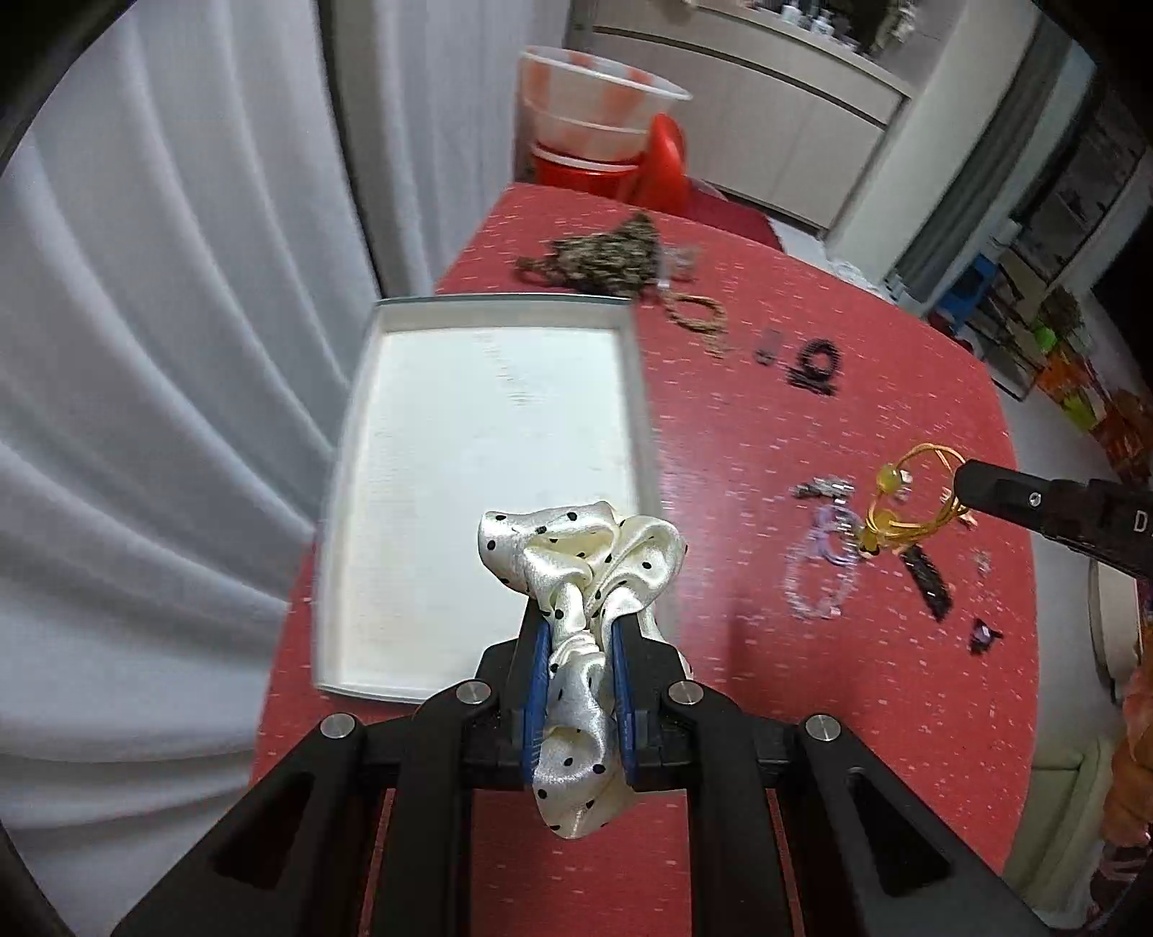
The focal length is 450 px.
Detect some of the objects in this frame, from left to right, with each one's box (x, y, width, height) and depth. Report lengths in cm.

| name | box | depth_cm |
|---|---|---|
| white rectangular tray | [313, 294, 347, 408] | 31.9 |
| red plastic bucket | [532, 145, 108, 54] | 100.4 |
| black hair clip | [754, 328, 29, 37] | 38.4 |
| black hair clip | [788, 339, 52, 57] | 38.2 |
| black hair clip | [901, 544, 52, 77] | 30.6 |

